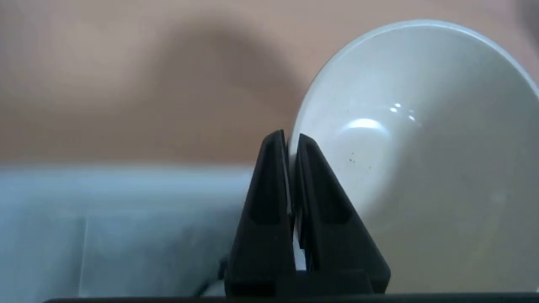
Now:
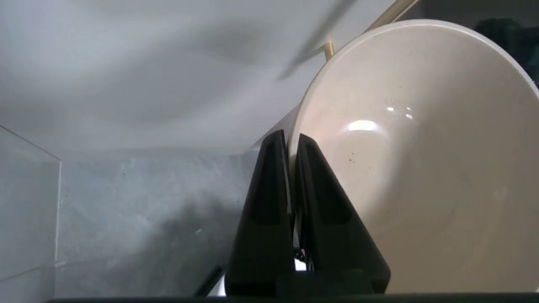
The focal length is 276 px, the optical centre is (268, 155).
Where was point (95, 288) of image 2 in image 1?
out of view
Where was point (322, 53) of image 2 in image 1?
hidden
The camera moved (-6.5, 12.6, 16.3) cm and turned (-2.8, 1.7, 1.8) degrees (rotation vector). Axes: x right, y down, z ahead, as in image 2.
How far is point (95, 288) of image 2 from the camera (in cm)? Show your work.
In image 1: out of view, so can't triangulate
Estimated depth ~ 64.2 cm
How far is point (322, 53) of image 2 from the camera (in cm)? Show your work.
In image 1: hidden, so can't triangulate
Estimated depth ~ 27.9 cm
